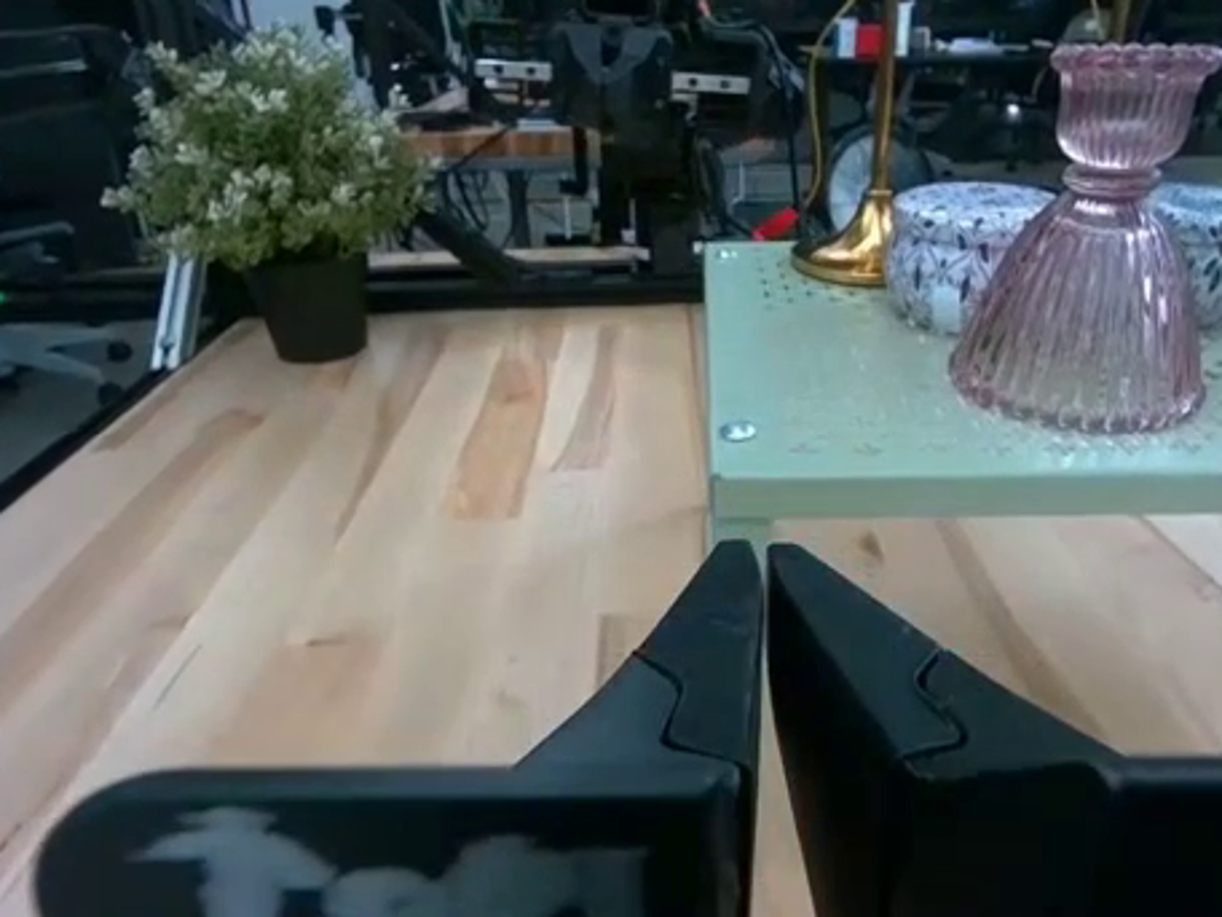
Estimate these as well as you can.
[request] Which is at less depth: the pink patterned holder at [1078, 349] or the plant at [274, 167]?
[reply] the pink patterned holder
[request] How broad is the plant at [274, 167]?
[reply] approximately 6.5 inches
